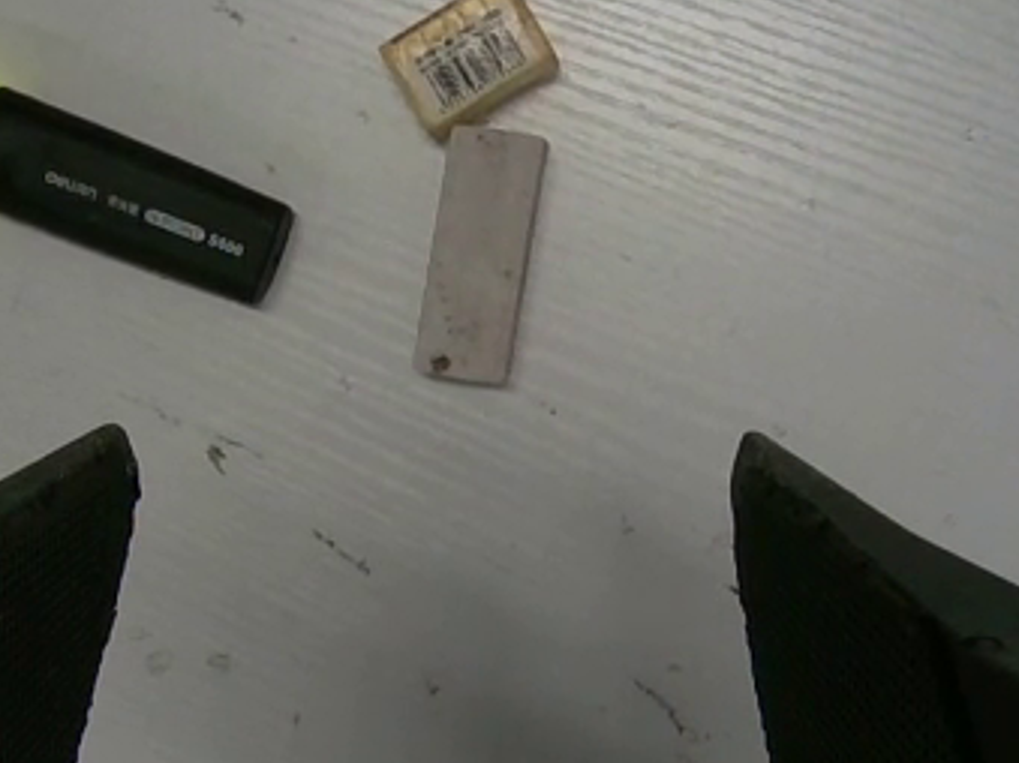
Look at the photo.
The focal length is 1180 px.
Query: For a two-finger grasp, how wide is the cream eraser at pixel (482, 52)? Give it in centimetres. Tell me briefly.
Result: It measures about 3.1 centimetres.
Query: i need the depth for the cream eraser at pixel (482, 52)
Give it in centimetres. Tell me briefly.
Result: Somewhere near 24.9 centimetres.
